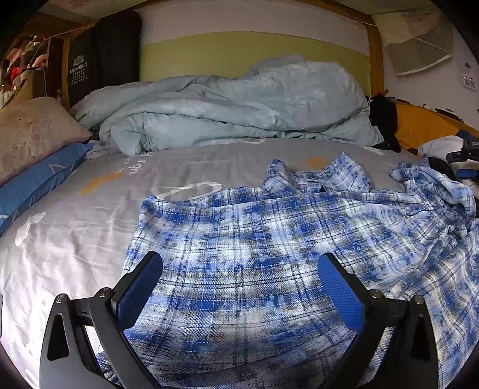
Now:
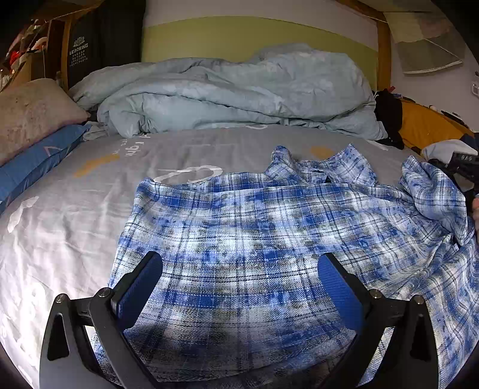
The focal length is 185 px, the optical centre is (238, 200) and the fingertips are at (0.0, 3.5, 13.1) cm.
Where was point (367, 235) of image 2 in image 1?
[360, 239]
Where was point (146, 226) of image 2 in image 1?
[151, 240]
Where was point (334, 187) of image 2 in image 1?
[328, 196]
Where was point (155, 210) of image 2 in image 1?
[159, 225]
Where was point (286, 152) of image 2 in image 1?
[282, 165]
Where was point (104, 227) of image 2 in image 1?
[112, 242]
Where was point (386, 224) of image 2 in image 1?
[379, 227]
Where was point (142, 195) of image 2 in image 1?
[146, 211]
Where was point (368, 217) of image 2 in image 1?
[361, 222]
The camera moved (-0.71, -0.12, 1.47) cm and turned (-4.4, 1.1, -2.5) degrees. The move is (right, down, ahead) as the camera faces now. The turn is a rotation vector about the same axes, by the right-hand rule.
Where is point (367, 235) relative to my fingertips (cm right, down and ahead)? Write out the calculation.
Match in image 1: (360, 239)
Lens distortion: too large to triangulate
Depth: about 16.0 cm
Right of the camera: about 13.9 cm
Down from the camera: about 3.8 cm
Offset = (right, down, depth) - fingertips = (13.9, 3.8, 16.0) - (0.0, 3.5, 13.1) = (13.9, 0.3, 2.9) cm
If I closed now, would that point be between the fingertips? no
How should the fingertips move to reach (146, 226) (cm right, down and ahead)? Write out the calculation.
Match in image 1: (151, 240)
Lens distortion: small
Corrected for the turn = (151, 240) rotated by (4.4, -1.1, 2.5) degrees = (146, 222)
Shift in y = 222 - 226 = -4 px, too small to triangulate
Depth: about 16.2 cm
Right of the camera: about -8.9 cm
Down from the camera: about 2.6 cm
Offset = (right, down, depth) - fingertips = (-8.9, 2.6, 16.2) - (0.0, 3.5, 13.1) = (-8.9, -0.9, 3.1) cm
If I closed now, would that point be between the fingertips? no
